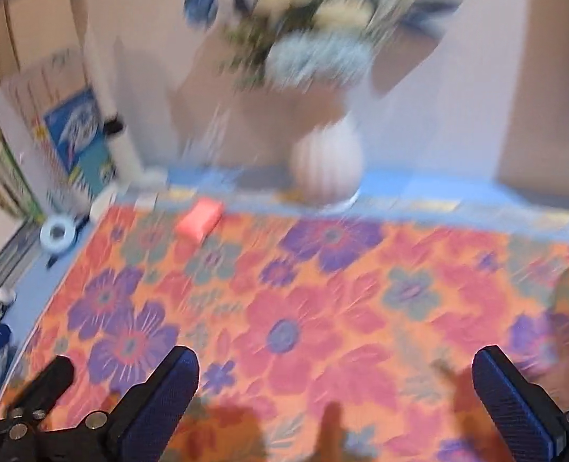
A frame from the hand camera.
**Given the small red block @ 200,218 and point 107,194, return the one closer to the camera.**
The small red block @ 200,218.

**At what distance from the camera does point 142,259 appear?**
15.5 inches.

**What distance is the white ribbed vase @ 326,159 from the camera at?**
14.1 inches.

**Between point 320,346 and the tape roll @ 57,232, which is at greater depth?**
The tape roll @ 57,232.

**Which is nearer to the camera, would you say: point 163,105 or point 430,353?**
Point 430,353.

**Estimate the real-world distance between the tape roll @ 57,232 and the white ribbed vase @ 326,159.**
17.5 inches.

